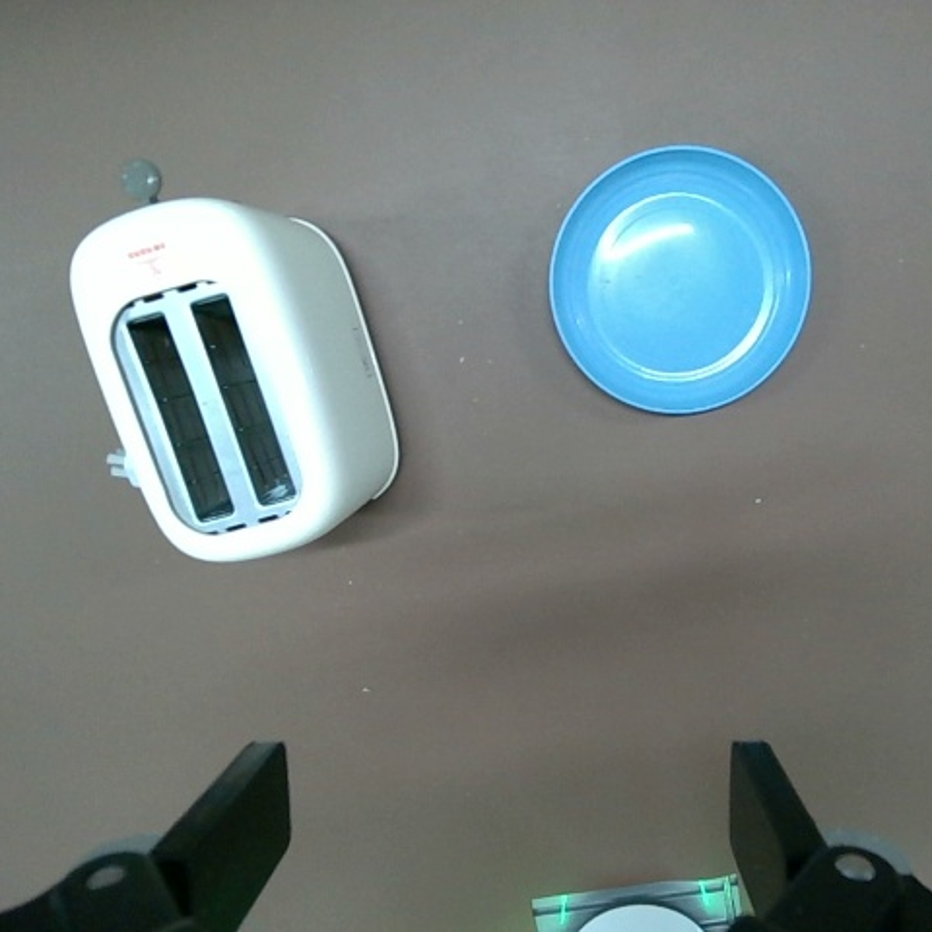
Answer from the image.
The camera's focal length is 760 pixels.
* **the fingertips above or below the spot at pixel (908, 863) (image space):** above
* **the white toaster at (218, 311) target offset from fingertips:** left 21cm, then up 14cm, then forward 32cm
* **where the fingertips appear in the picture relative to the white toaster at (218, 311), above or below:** below
